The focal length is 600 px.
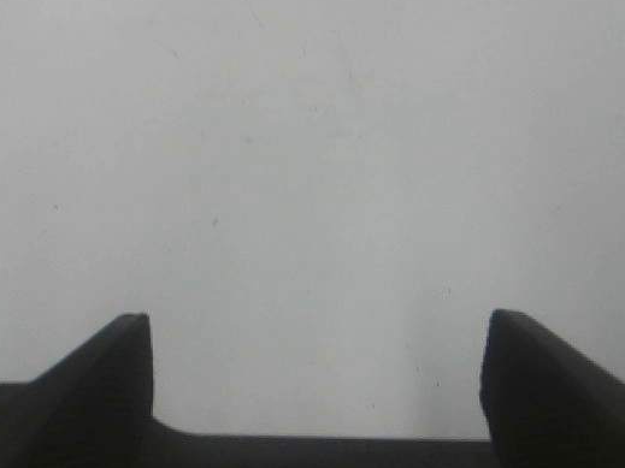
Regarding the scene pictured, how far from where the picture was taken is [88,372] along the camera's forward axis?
0.301 ft

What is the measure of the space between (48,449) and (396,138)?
0.303m

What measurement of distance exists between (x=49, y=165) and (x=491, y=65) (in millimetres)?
281

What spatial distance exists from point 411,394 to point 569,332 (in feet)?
0.287

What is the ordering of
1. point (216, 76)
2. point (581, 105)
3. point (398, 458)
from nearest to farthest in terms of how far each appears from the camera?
point (398, 458)
point (581, 105)
point (216, 76)

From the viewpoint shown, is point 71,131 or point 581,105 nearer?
point 581,105

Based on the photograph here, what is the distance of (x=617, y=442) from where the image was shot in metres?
0.076

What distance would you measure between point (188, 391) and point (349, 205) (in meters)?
0.136

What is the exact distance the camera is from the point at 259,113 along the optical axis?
14.64 inches

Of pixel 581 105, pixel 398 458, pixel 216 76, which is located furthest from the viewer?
pixel 216 76

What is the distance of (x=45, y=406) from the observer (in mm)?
83

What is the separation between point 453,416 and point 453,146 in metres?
0.150

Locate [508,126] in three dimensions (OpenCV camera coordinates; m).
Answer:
(0.115, -0.063, 0.349)

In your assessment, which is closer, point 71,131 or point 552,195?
point 552,195

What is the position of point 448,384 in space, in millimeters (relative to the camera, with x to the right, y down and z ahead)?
(70, 77, 315)

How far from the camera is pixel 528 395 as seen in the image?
10.1 cm

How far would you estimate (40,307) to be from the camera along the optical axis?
0.355 m

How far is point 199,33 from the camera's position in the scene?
0.393 m

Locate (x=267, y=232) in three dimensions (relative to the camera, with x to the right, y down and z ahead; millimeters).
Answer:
(-26, -1, 350)

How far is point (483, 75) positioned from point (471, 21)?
1.53 inches

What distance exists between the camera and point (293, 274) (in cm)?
34.1

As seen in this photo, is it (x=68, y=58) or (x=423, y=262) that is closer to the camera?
(x=423, y=262)

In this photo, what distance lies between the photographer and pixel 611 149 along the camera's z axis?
338 mm
